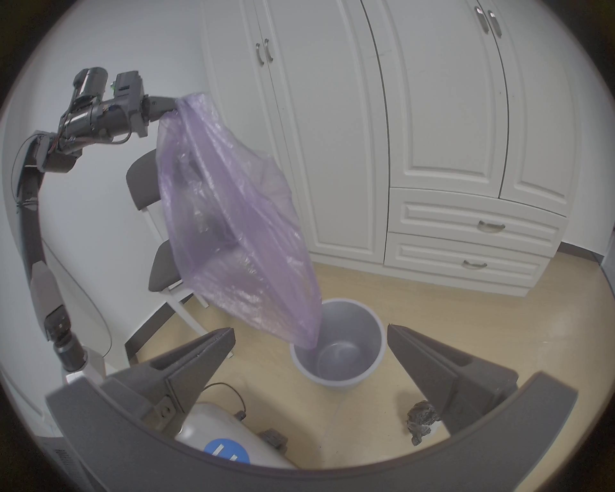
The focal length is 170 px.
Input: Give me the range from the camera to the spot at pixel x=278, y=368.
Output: 51.4 centimetres
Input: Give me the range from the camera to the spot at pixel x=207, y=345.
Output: 6.1 centimetres
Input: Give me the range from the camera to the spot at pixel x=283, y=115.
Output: 54.7 centimetres
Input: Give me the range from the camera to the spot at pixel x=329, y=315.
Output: 47.4 centimetres
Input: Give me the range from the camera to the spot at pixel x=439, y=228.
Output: 51.2 centimetres
